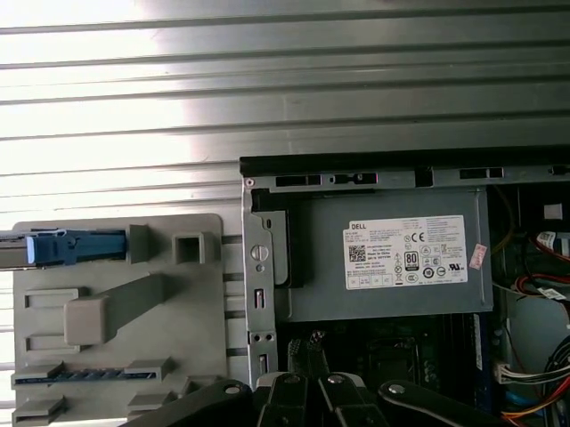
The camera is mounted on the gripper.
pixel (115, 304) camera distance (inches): 9.6
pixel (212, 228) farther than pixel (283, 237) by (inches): 6.5
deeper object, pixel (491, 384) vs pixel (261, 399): pixel (491, 384)
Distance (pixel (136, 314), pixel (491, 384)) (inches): 13.0
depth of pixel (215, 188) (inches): 14.7
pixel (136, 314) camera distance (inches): 11.6
